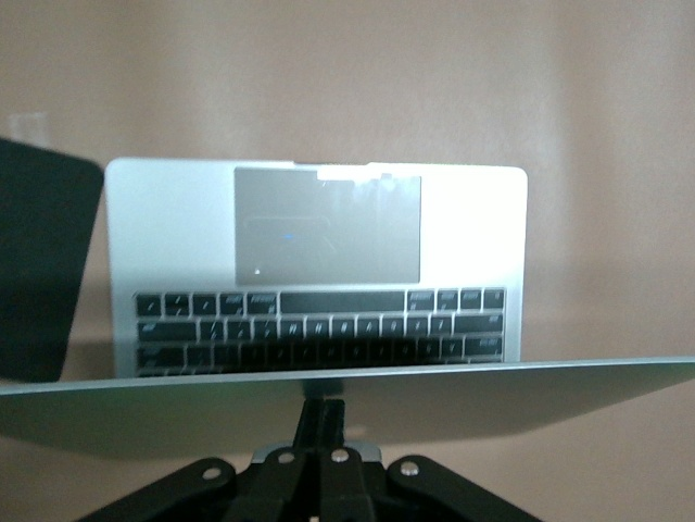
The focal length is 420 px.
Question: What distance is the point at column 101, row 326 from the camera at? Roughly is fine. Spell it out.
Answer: Two hundred ninety-five millimetres.

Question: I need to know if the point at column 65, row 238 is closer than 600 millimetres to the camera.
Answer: Yes.

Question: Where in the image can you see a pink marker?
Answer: Pink marker not visible.

